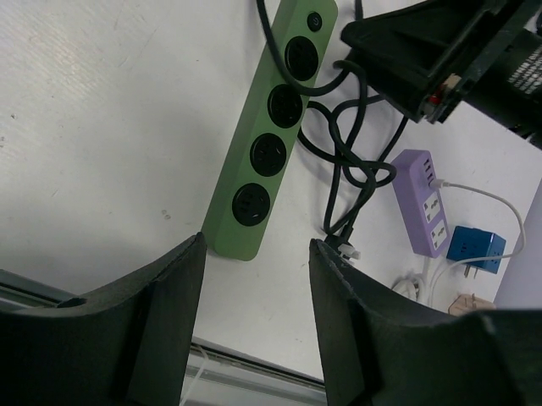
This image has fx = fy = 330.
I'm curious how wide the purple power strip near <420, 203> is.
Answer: Around 57 millimetres, I'd say.
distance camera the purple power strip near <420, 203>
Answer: About 427 millimetres.
